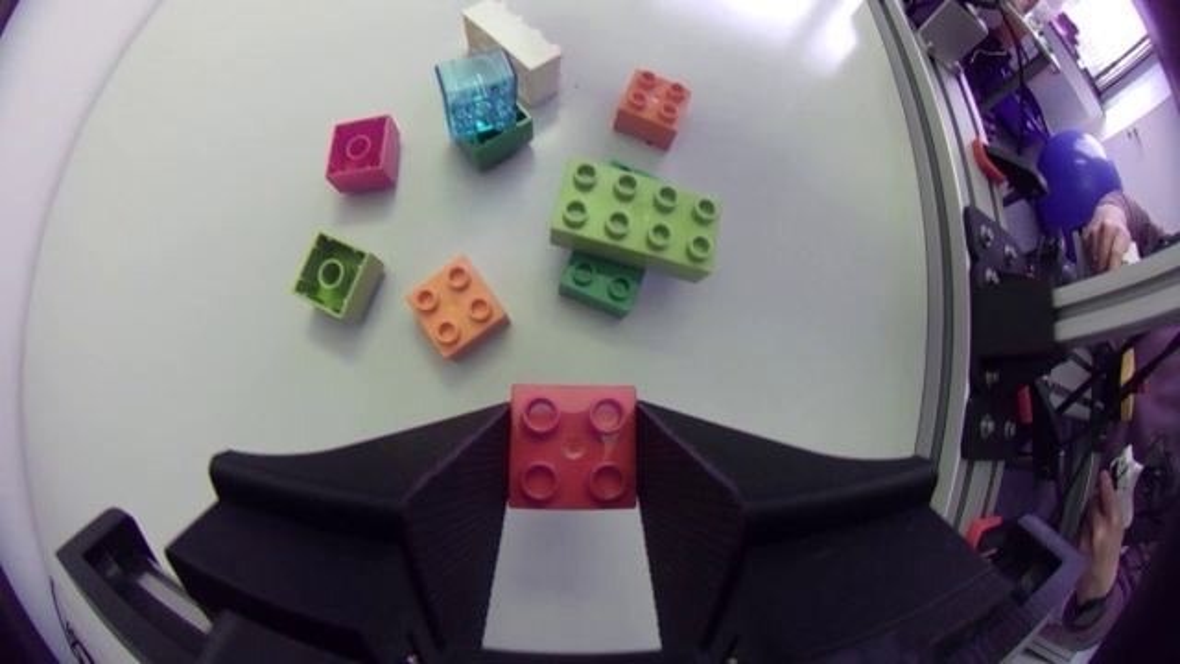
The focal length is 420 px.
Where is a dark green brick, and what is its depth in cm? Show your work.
Location: (603, 283)
Edges: (562, 270), (637, 295)
Size in pixels = √((637 − 562)² + (295 − 270)²) = 79 px
True size ≈ 3.2 cm
Depth = focal length × true size ÷ size in pixels = 420 × 3.2 ÷ 79 = 17.0 cm
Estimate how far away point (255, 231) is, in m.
0.184
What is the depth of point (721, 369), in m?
0.185
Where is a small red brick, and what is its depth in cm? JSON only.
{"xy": [574, 443], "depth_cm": 9.0}
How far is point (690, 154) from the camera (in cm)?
20.6
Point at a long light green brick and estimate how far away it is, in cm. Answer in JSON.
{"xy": [637, 220], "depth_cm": 15.3}
